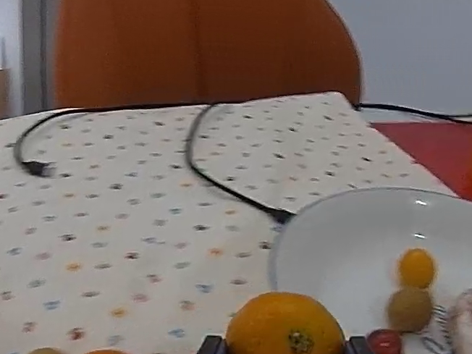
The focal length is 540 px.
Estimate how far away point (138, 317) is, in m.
0.281
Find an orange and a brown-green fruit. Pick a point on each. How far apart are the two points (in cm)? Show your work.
Orange: pixel (284, 340), depth ≈ 14.0 cm
Brown-green fruit: pixel (408, 311), depth ≈ 28.7 cm
Offset in the image plane ≈ 6.9 cm
Depth offset = 28.7 − 14.0 = 14.7 cm
Distance = √(offset in the image plane² + depth offset²) = √(6.9² + 14.7²) = 16.2 cm
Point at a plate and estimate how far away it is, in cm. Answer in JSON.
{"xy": [339, 252], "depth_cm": 33.0}
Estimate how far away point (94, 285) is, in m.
0.297
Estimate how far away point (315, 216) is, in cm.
32.9
